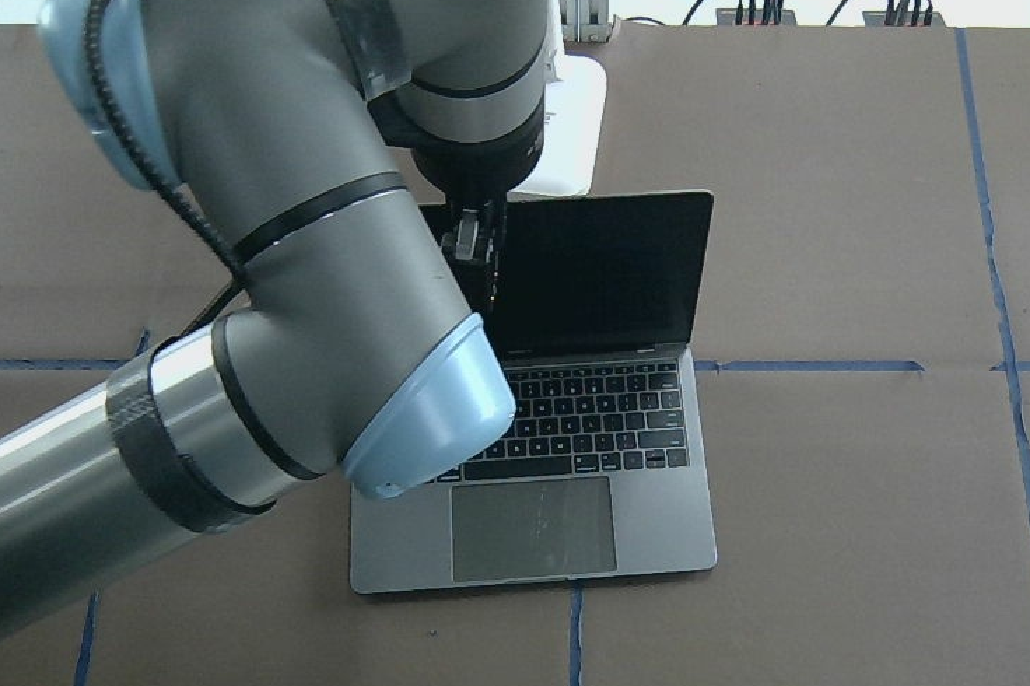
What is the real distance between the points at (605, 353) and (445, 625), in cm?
28.2
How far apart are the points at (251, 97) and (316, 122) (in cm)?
2.3
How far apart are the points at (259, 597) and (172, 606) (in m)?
0.07
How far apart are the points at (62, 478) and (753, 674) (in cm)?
55.8
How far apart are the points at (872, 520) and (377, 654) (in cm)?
43.6
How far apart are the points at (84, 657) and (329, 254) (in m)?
0.59
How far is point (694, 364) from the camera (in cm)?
89.5
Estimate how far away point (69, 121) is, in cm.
98.6
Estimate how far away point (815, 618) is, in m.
0.82
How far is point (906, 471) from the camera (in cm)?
86.4
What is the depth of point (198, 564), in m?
0.83
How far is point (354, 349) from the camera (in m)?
0.36
